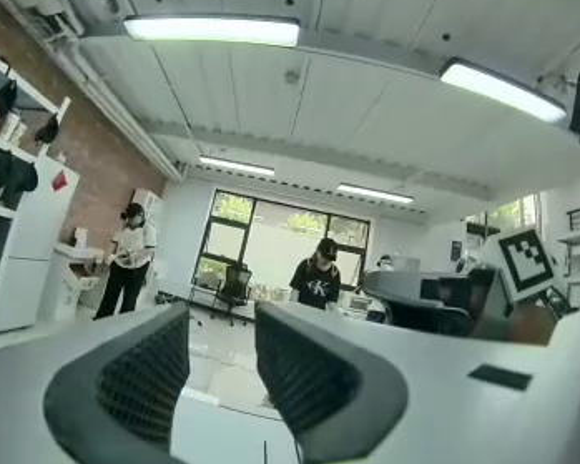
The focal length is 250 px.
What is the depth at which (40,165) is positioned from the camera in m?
1.29

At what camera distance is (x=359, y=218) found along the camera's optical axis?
5218 mm

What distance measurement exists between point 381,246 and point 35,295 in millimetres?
5409

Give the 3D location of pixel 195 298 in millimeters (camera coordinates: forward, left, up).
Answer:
(4924, 1866, -1427)

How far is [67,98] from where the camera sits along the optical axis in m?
1.30

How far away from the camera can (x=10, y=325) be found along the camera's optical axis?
51.13 inches

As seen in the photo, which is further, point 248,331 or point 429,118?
point 248,331

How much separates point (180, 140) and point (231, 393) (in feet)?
12.45

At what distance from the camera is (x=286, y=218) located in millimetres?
5176

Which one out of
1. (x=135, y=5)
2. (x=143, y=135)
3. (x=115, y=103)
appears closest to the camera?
(x=135, y=5)

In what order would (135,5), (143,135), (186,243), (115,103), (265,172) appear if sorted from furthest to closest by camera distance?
1. (186,243)
2. (265,172)
3. (143,135)
4. (115,103)
5. (135,5)

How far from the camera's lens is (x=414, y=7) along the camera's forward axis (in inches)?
51.26

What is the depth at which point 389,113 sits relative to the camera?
2577 mm

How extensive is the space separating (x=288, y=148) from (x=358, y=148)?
988mm

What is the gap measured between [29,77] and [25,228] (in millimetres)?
1552

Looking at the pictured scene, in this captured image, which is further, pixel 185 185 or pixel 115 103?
pixel 185 185

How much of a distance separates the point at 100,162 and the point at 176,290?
3.04 meters

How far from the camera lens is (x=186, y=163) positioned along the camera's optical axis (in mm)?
4867

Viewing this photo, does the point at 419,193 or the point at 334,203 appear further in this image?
the point at 334,203

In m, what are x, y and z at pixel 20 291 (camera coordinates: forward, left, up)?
(1.372, 2.175, -0.667)

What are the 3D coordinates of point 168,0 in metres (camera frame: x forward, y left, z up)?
(1.301, 0.877, 1.850)

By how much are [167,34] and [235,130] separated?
2176 millimetres

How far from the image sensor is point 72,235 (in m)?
2.60
